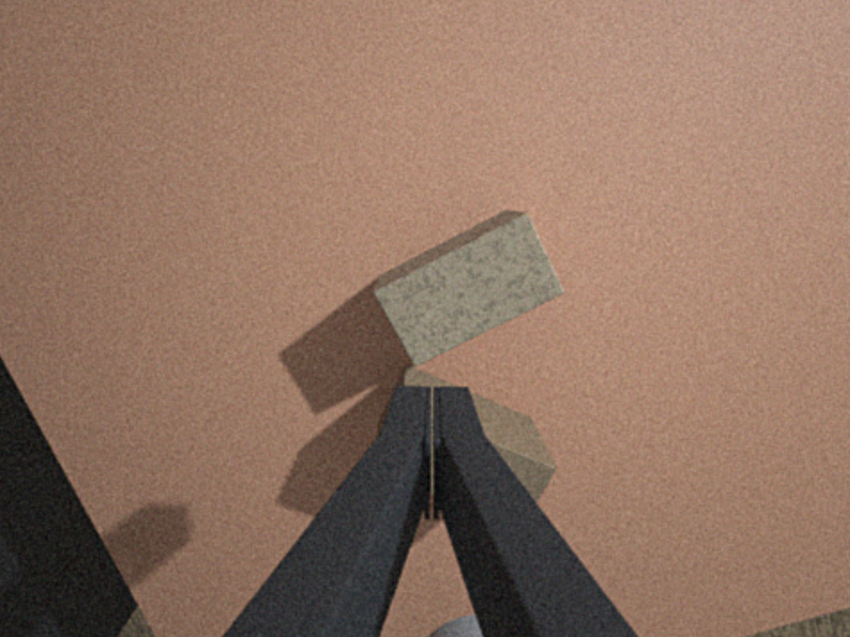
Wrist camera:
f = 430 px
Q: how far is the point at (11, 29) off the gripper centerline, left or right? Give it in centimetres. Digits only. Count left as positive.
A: 22
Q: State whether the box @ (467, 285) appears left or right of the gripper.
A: right
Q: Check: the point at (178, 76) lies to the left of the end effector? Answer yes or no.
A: Yes
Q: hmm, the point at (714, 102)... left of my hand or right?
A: right
